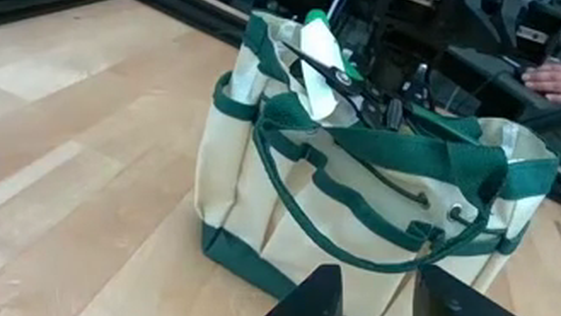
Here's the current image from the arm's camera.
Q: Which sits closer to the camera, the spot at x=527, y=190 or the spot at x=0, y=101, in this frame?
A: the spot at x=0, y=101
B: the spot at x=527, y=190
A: B
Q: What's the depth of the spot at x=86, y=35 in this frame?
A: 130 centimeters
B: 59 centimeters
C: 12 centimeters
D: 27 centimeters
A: B
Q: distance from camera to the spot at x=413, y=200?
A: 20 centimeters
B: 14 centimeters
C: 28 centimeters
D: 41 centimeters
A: C
